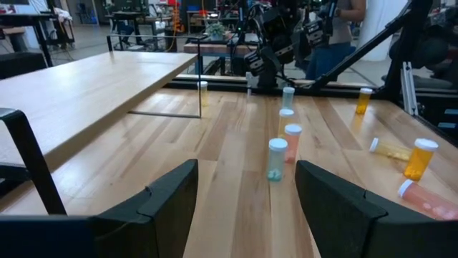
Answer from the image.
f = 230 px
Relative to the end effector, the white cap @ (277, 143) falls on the right.
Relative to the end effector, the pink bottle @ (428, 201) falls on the right.
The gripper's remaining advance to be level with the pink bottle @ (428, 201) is 16.8 centimeters.
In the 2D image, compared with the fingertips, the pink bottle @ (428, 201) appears lower.
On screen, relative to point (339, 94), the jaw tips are lower.
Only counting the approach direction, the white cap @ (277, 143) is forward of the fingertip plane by 21.0 centimeters.
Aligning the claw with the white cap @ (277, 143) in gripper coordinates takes 5.6 centimeters right and 7.5 centimeters down.
